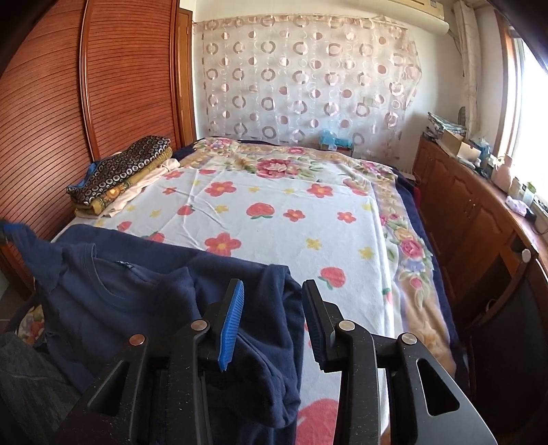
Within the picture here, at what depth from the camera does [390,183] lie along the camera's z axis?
3.908 feet

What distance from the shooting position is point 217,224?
342 mm

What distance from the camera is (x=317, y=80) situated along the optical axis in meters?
1.675

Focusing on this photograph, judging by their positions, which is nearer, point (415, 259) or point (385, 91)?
point (415, 259)

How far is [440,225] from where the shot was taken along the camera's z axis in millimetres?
1280

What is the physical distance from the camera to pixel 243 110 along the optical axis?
6.741ft

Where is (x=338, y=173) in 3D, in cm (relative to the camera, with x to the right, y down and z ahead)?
(40.7, -37.8, 124.7)

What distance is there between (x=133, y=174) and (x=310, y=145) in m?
1.989

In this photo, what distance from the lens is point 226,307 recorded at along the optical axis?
3.50 inches

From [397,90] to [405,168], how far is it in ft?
2.719

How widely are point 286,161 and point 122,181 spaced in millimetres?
1090

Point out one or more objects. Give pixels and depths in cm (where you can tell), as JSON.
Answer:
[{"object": "wooden wardrobe", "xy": [85, 102]}, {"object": "wooden cabinet", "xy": [480, 205]}, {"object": "navy blue shirt", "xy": [130, 294]}, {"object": "bed", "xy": [274, 205], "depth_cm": 39.4}]

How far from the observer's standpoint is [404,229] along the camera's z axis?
2.633 feet

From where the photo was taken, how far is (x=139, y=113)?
973mm

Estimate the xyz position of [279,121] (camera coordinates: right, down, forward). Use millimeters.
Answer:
(86, -1190, 2049)

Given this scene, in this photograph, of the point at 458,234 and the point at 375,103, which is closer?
the point at 458,234

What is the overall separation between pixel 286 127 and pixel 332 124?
48.0cm

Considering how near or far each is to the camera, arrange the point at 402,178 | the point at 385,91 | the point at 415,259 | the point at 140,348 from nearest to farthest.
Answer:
the point at 140,348 → the point at 415,259 → the point at 402,178 → the point at 385,91
